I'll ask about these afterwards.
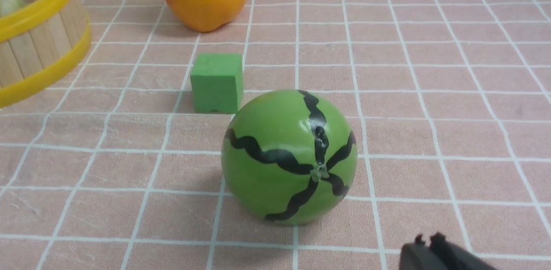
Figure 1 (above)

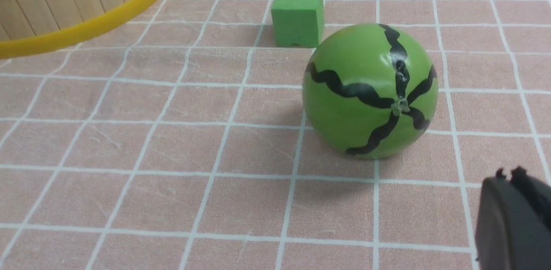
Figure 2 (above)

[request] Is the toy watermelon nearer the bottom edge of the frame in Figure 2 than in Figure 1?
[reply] no
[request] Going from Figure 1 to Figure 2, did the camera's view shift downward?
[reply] yes
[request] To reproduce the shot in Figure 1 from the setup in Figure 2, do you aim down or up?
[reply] up
